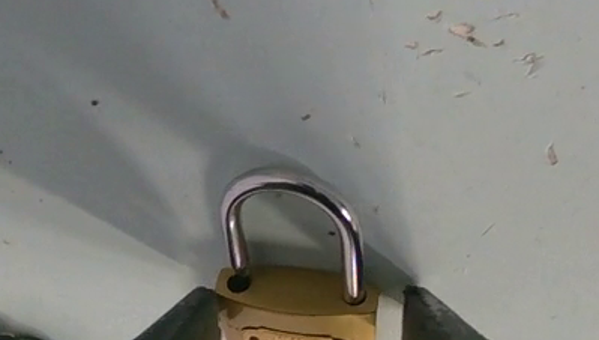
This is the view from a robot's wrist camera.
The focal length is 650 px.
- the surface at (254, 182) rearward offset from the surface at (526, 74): 2.6 cm
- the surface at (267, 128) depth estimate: 12.1 cm
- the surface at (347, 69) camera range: 11.0 cm
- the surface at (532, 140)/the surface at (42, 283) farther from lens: the surface at (42, 283)
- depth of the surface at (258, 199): 13.5 cm
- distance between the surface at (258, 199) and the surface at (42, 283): 7.6 cm
